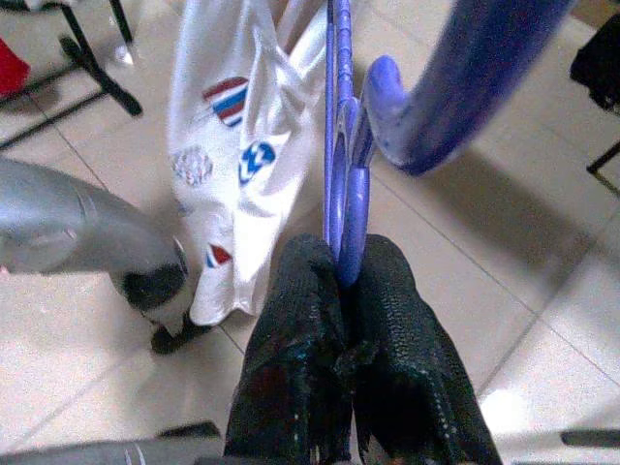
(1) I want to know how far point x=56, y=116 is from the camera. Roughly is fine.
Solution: Estimated at 1.07 m.
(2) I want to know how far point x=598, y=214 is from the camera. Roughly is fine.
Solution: Estimated at 1.06 m.
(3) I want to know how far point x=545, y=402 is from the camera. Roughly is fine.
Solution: Estimated at 0.84 m.
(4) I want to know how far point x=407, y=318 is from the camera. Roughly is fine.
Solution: Estimated at 0.06 m.
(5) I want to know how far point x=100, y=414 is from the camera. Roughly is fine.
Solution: Estimated at 0.76 m.
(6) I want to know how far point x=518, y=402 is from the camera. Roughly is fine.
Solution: Estimated at 0.84 m.
